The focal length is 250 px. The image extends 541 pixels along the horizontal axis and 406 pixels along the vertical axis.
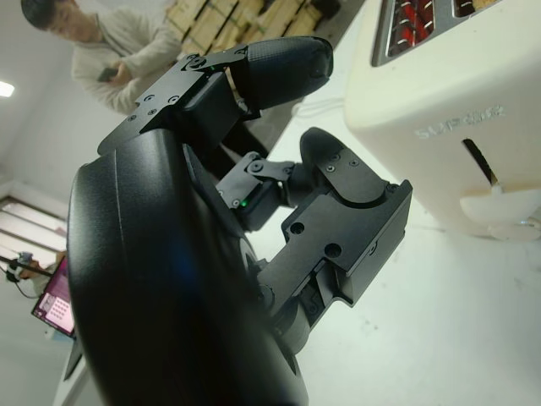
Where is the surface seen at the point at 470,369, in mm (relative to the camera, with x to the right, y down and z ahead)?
(149, 125, 176)

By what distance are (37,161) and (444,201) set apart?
3246mm

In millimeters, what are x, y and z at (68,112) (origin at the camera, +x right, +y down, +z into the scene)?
(-1844, -783, 2349)

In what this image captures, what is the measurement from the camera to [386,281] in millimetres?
252

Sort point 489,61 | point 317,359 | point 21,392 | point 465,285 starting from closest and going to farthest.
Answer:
point 489,61, point 465,285, point 317,359, point 21,392

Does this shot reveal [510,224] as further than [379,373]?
No

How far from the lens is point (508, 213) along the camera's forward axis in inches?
5.62

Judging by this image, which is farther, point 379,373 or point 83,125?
point 83,125

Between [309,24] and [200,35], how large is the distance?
3.154ft

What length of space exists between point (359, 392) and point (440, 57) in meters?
0.264

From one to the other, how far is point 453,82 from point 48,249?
326.8 cm

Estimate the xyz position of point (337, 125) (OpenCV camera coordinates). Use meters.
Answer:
(0.127, -0.121, 0.432)

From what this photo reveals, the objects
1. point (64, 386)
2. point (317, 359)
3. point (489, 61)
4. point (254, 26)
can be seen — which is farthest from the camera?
point (254, 26)

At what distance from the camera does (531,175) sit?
12.9 cm

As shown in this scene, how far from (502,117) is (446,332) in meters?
0.173

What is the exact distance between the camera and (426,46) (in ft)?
0.442

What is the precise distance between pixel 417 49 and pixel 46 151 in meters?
3.167

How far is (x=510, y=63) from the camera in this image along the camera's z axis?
97mm

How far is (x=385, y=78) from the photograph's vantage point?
148 millimetres

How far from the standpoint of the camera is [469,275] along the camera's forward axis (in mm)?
204

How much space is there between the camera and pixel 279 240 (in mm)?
417

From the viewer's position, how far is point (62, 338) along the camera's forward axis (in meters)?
1.104
